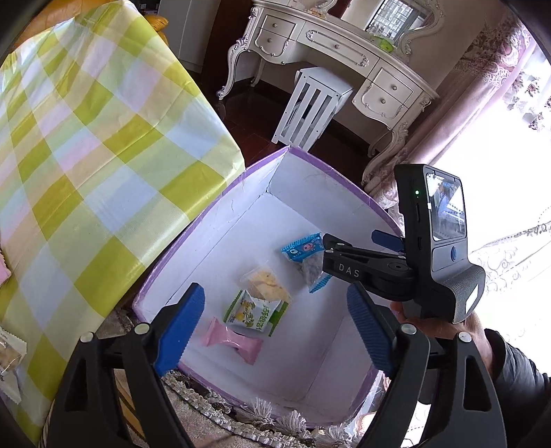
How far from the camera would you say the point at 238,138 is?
3.854 ft

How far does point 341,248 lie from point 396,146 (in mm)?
1146

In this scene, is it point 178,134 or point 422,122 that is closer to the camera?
point 178,134

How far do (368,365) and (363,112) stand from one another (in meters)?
1.194

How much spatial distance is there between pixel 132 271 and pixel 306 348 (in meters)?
0.256

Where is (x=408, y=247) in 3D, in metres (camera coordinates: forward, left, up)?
(0.130, -0.094, -0.016)

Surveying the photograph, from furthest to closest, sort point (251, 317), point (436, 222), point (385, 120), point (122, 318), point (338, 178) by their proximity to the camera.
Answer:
point (385, 120)
point (338, 178)
point (251, 317)
point (122, 318)
point (436, 222)

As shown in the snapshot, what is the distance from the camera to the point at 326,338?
29.4 cm

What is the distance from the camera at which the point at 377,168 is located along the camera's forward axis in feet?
3.944

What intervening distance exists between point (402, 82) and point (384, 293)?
1.171 meters

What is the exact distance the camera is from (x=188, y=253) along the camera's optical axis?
230mm

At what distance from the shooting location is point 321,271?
1.050ft

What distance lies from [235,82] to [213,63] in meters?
0.255

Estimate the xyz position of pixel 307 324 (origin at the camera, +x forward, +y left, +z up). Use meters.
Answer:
(0.295, -0.048, -0.150)

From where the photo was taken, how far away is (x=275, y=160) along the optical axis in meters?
0.308

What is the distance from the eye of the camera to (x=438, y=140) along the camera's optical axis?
2.440ft

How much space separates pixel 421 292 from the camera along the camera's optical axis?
0.370ft

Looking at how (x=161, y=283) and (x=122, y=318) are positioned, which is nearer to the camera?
(x=122, y=318)

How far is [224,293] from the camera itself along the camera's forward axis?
0.915 feet

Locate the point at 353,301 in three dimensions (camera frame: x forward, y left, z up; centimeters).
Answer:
(9.9, -3.9, -3.9)

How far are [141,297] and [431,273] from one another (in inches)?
8.48

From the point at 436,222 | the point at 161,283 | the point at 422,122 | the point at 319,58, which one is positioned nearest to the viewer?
the point at 436,222

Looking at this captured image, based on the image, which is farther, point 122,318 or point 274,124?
point 274,124
